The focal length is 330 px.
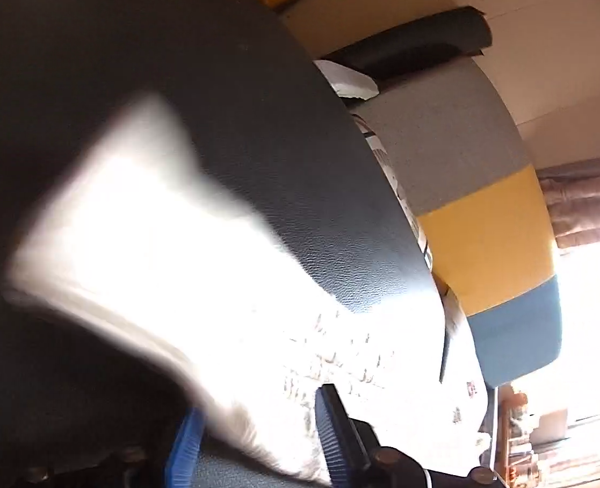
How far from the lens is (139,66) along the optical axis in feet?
0.547

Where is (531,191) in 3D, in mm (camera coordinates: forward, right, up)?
(849, 727, 199)

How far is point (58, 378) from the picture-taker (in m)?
0.084

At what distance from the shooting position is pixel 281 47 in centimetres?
36.6

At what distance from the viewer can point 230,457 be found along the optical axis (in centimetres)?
12.0

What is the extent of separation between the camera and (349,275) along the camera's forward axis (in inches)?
10.32

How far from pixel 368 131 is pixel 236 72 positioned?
59.0 centimetres

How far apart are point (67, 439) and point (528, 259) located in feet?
3.837

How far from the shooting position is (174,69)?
191 millimetres

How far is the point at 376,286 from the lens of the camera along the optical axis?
0.299 m

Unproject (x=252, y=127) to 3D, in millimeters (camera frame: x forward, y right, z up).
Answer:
(231, -33, 87)

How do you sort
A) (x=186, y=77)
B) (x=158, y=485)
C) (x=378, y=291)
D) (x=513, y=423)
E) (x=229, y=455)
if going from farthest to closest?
(x=513, y=423), (x=378, y=291), (x=186, y=77), (x=229, y=455), (x=158, y=485)

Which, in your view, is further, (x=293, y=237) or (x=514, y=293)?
(x=514, y=293)

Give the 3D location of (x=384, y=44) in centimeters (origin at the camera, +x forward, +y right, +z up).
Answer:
(86.7, 27.2, 62.4)

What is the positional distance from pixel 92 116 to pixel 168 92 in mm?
59

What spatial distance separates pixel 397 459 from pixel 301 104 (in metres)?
0.320

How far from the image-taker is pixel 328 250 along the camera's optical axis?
0.248 metres

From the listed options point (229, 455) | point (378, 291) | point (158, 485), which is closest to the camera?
point (158, 485)

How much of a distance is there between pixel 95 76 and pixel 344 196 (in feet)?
0.773

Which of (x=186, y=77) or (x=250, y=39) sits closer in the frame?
(x=186, y=77)

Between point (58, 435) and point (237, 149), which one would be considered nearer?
point (58, 435)

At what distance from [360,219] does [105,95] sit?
248 millimetres

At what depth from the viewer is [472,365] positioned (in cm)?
88.8
